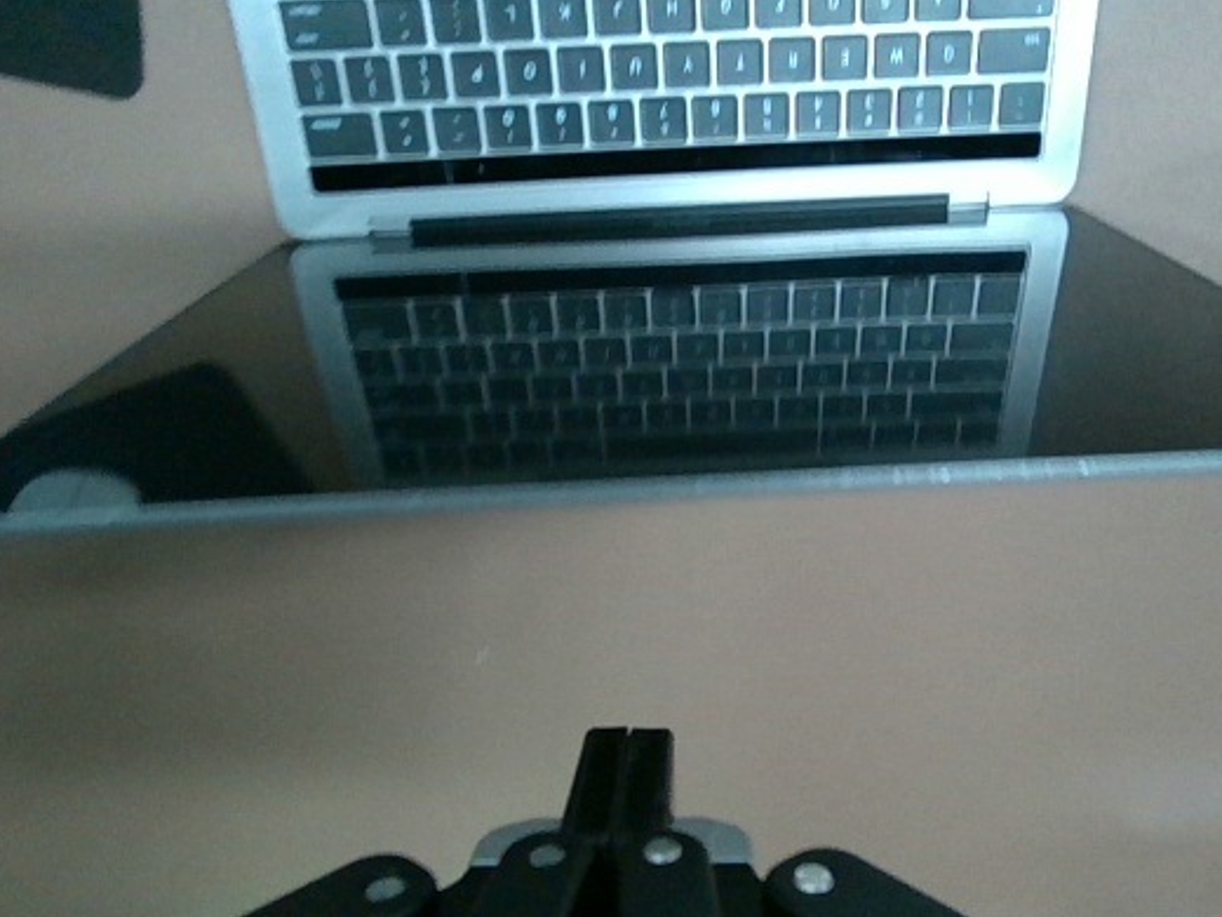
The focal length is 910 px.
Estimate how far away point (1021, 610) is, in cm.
43.0
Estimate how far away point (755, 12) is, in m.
0.32
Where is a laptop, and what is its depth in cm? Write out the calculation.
Pixel: (670, 168)
Edge pixels: (269, 175), (1075, 175)
Size in the image = 1075 − 269 = 806 px
Real size ≈ 30.4 cm
Depth = focal length × real size / size in the image = 910 × 30.4 / 806 = 34.3 cm
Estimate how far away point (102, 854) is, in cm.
47.2
